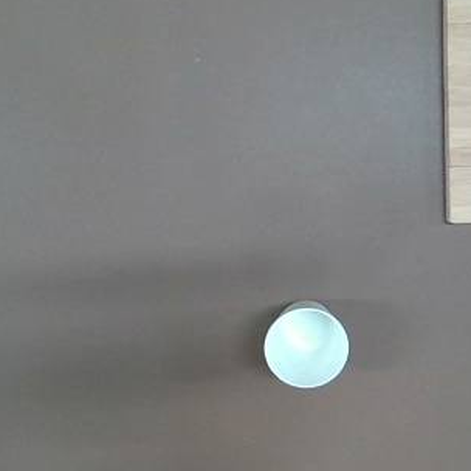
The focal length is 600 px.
Does a 6 inches opening suffice to grasp the nearer-at-hand white cup at pixel (304, 340) across its width?
yes
Guess how far the nearer-at-hand white cup at pixel (304, 340) is from the lens. A rough figure will do. Tell me briefly.
23 inches, roughly.
